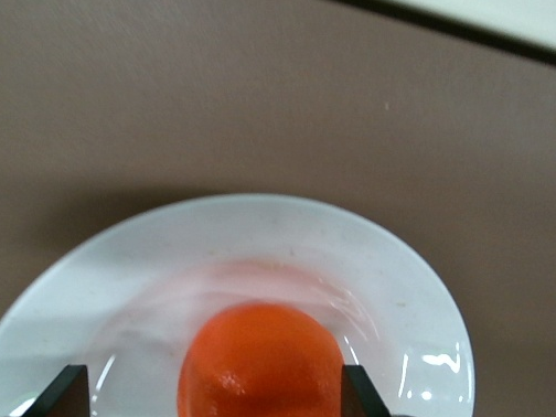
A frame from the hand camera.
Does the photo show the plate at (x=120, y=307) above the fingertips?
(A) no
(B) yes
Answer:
B
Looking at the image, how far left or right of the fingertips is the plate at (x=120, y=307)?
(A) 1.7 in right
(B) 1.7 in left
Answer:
B
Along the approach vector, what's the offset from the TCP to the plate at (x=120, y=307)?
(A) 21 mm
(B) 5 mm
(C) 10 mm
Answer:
A
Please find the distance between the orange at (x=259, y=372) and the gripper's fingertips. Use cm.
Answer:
2.0 cm
